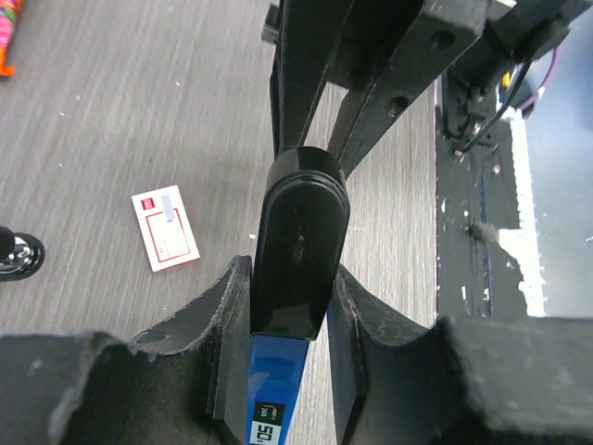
### Tell me the distance from the camera to the surface at [88, 74].
(A) 7.7 cm
(B) 72.6 cm
(C) 16.2 cm
(D) 34.3 cm
(D) 34.3 cm

### Can you tell how far the surface at [43, 40] is from the camera?
(A) 34.3 cm
(B) 63.8 cm
(A) 34.3 cm

### Does the surface at [398, 90] appear closer to the camera than the surface at [469, 63] in this picture?
(A) No
(B) Yes
(B) Yes

